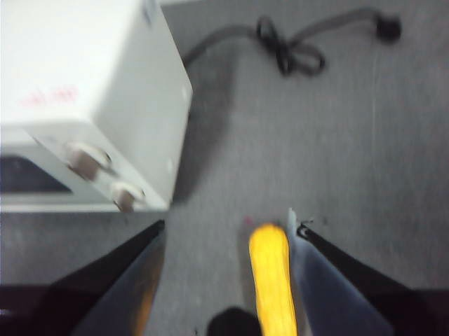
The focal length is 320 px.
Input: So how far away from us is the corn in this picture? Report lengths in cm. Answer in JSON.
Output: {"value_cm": 31}
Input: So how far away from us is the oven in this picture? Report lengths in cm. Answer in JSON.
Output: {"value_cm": 25}
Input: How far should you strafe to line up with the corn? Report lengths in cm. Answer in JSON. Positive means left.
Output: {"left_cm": -4}
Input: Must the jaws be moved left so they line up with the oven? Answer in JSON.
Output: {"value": true}
